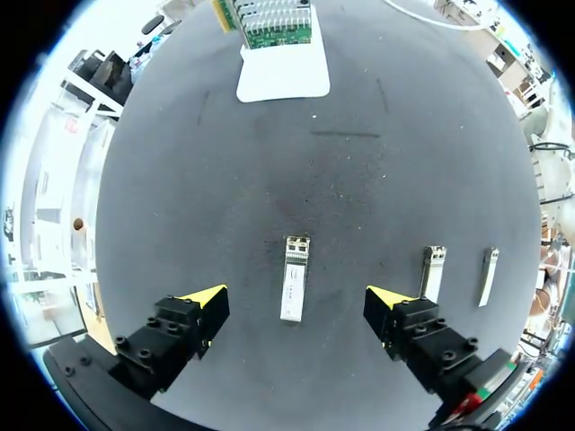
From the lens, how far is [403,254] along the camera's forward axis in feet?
0.37

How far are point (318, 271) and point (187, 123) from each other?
170mm

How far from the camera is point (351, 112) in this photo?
0.13 meters

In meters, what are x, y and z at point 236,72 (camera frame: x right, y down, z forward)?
(-0.060, -0.148, 0.141)

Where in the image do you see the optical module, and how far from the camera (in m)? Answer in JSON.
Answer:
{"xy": [294, 279], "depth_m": 0.113}

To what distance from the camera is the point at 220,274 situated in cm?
12.3

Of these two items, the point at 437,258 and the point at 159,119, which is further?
the point at 159,119

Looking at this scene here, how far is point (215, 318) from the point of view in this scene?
8.3cm

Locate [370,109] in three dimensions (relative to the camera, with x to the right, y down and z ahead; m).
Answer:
(0.060, -0.089, 0.126)

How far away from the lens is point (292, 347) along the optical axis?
113 mm

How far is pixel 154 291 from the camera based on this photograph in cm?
12.6

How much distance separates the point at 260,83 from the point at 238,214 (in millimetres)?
118

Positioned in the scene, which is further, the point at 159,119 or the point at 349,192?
the point at 159,119

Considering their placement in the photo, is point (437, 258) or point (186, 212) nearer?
point (437, 258)

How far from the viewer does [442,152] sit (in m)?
0.12

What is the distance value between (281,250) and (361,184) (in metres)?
0.07

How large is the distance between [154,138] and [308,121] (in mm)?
157

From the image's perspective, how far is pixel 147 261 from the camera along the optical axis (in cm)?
12.9
